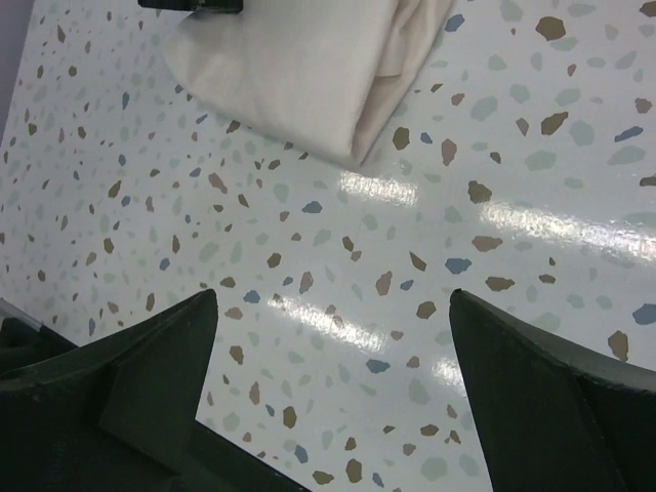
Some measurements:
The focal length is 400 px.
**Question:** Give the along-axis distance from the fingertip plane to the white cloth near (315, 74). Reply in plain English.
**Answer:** The fingertips would come level with the white cloth near (315, 74) after a forward move of 251 millimeters.

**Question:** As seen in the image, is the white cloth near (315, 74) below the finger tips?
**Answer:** No.

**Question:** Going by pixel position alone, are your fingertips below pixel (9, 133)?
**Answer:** Yes.

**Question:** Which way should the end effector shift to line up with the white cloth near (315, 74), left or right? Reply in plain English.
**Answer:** To reach the white cloth near (315, 74), the hand has to go left.

